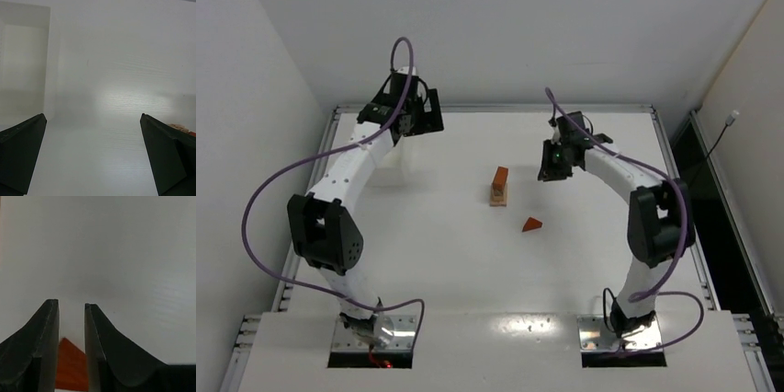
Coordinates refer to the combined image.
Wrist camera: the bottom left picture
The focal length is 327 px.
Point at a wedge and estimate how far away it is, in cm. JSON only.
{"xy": [70, 365], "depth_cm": 24.9}
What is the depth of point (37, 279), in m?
0.258
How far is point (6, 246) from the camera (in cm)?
25.7
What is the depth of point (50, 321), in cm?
11.4
